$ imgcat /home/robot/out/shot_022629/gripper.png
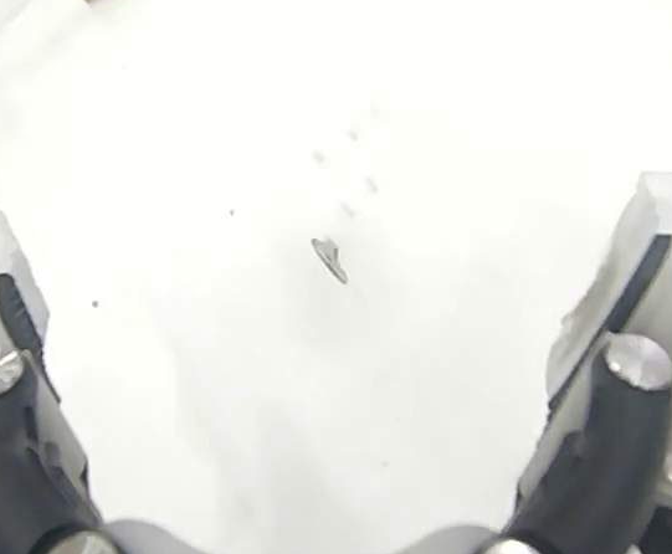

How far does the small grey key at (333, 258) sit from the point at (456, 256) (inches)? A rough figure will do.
around 2in

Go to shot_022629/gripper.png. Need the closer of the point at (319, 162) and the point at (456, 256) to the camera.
the point at (456, 256)

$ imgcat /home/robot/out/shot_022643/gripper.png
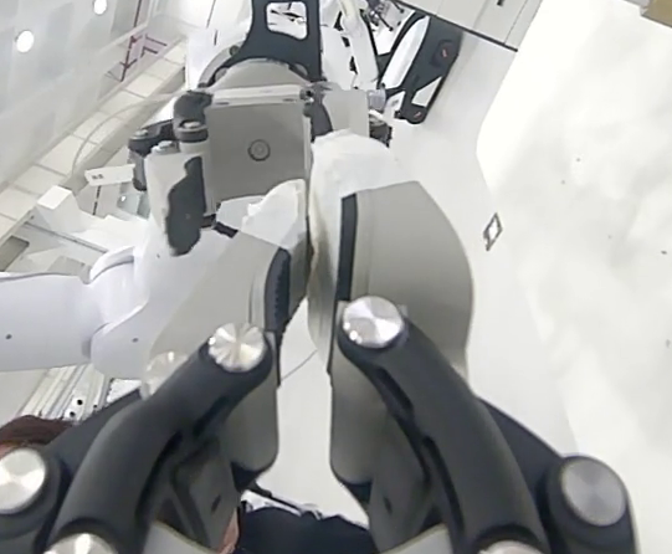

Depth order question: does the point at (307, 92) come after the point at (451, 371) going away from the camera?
yep

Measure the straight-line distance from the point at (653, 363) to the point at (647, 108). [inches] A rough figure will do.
around 5in

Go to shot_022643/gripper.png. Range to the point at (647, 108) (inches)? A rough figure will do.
around 12in

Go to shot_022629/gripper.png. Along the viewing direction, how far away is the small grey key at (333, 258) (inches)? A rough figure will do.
around 9in

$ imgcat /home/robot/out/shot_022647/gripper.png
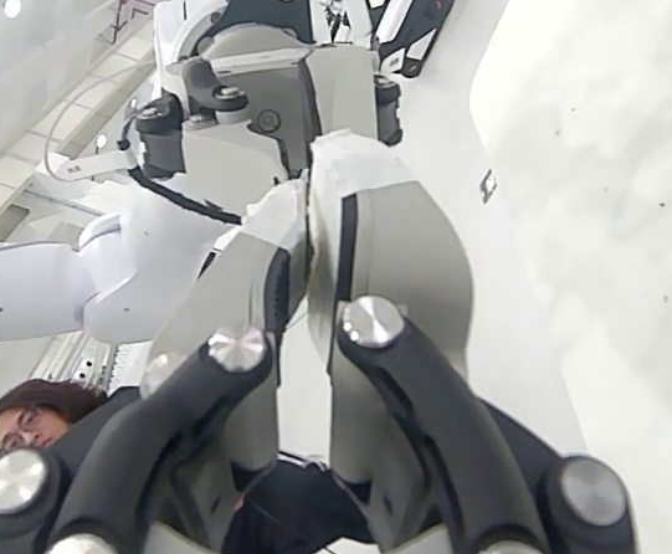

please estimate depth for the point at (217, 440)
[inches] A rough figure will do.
around 3in

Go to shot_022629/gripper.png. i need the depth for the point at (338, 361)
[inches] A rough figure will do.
around 9in

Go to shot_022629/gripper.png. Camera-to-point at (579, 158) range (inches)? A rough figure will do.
around 8in

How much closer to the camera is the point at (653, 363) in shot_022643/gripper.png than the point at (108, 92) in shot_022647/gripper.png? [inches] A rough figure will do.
219in

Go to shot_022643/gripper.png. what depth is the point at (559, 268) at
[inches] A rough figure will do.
around 14in

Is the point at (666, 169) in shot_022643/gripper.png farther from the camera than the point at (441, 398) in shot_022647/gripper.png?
yep

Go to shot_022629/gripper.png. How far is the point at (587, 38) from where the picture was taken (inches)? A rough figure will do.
around 9in

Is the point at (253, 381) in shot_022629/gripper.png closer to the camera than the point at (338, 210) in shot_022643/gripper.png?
nope

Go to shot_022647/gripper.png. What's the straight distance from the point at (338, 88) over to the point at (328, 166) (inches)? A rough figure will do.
around 4in

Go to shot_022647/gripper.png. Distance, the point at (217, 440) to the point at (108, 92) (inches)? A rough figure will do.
around 256in

